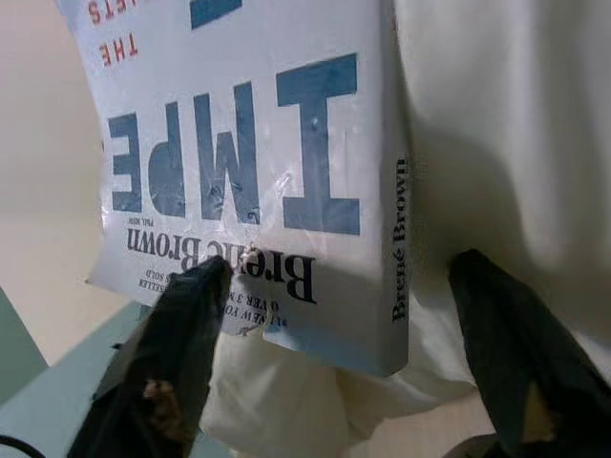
What's the distance to the book @ (x=257, y=163) from the camera position? (in cm)
11.1 centimetres.
Say which is more distant from the camera: pixel (x=112, y=274) or pixel (x=269, y=313).
Pixel (x=112, y=274).
Compare pixel (x=332, y=130) with pixel (x=132, y=188): which one is closer to the camera?
Pixel (x=332, y=130).
Who's closer to the camera, pixel (x=532, y=381) or pixel (x=267, y=104)?
Pixel (x=532, y=381).
For this image, determine the depth of pixel (x=447, y=228). (in cm)
10.5 centimetres.
The book @ (x=257, y=163) and pixel (x=267, y=104): distance? (in cm)
1.7 centimetres.
How far apart, point to point, are pixel (x=112, y=274) and pixel (x=332, y=130)? (in cm)
13.6 centimetres.
